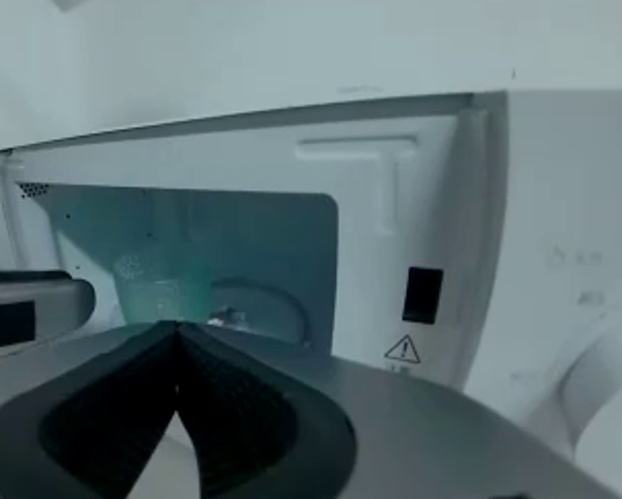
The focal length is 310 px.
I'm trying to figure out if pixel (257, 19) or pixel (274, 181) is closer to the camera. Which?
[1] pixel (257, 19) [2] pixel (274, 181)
[2] pixel (274, 181)
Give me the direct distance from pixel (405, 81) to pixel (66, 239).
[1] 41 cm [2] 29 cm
[1] 41 cm
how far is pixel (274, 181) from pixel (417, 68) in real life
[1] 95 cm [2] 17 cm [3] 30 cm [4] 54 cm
[3] 30 cm
